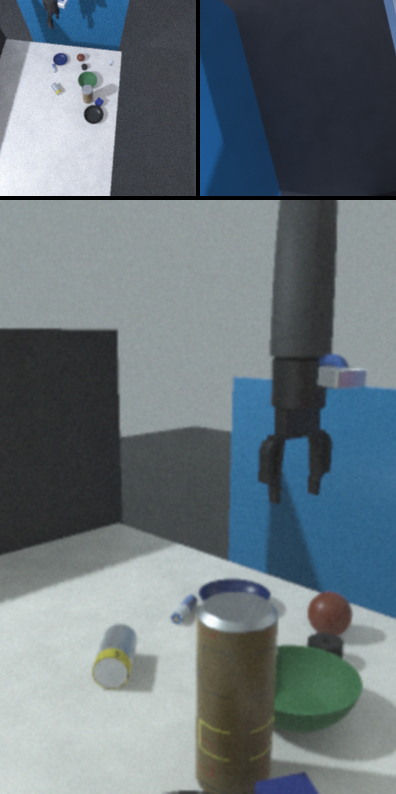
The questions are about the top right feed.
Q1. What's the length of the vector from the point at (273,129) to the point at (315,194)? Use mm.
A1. Roughly 254mm

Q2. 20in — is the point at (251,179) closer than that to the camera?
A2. No

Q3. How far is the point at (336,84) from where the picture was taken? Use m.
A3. Roughly 0.974m

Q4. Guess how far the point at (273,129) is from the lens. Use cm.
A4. Roughly 99.3cm

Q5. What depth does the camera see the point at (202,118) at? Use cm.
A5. Roughly 54.6cm

